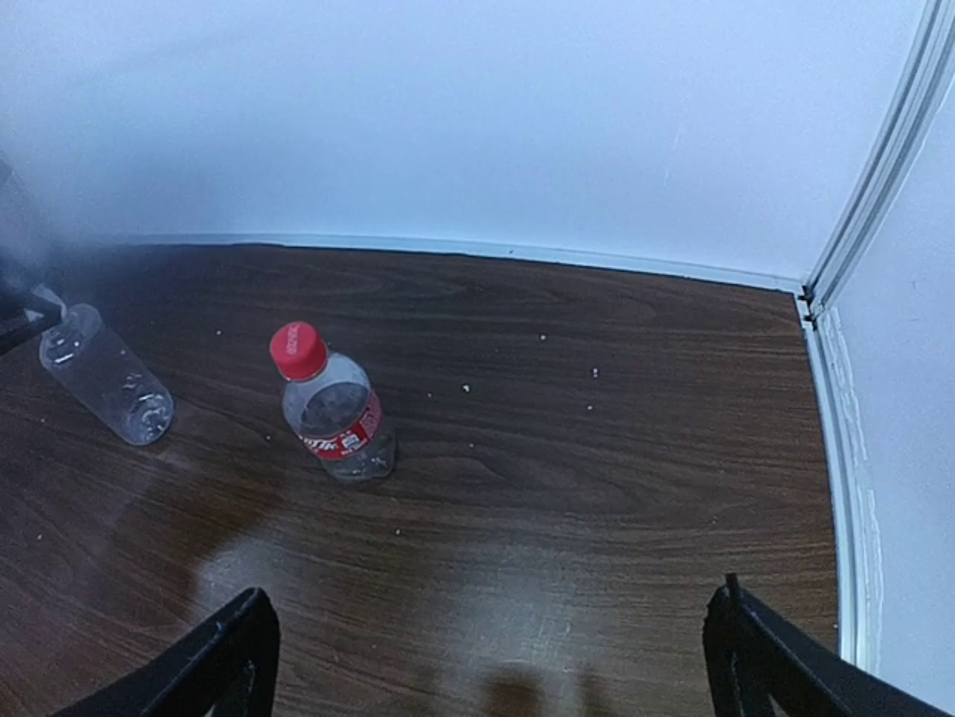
To slide the red cap located at [300, 351] away from the bottle located at [81, 351], which way should I push it, right or left, from the camera's view?
=> right
Compared with the spot now at the image centre, does the red cap located at [300, 351] slip out of the picture later or earlier when the camera turns left?
=> later
